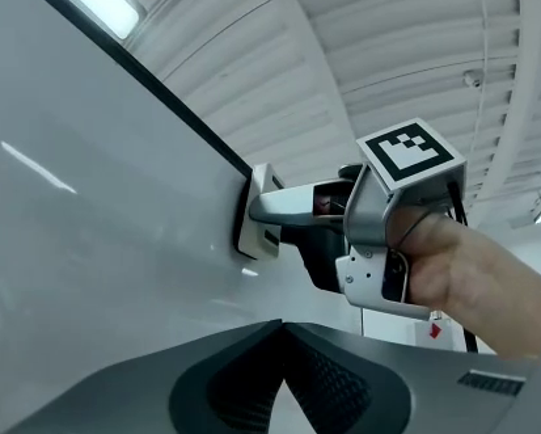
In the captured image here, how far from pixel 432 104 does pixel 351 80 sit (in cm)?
69.7

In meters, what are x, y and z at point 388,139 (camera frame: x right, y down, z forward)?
(0.093, -0.062, 0.136)

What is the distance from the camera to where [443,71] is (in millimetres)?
884

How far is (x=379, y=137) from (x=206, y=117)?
173.8 cm

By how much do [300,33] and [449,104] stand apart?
127.8 centimetres

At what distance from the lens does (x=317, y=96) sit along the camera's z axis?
129.2 cm

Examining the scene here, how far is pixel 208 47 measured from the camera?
1053 millimetres

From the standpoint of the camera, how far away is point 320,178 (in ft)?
6.876

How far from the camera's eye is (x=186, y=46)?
1042 millimetres

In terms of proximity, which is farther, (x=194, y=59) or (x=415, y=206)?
(x=194, y=59)

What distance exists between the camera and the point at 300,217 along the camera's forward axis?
16.8 centimetres

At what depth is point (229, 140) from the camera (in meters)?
1.771

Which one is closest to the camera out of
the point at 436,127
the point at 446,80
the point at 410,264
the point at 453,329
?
the point at 410,264

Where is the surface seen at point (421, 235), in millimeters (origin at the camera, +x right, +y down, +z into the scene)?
(101, 13, 111)

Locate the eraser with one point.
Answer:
(254, 240)

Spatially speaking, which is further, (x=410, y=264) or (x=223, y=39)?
(x=223, y=39)

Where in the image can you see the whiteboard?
[30, 218]

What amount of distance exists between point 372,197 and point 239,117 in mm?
1665

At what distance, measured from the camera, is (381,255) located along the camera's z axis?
0.407 feet
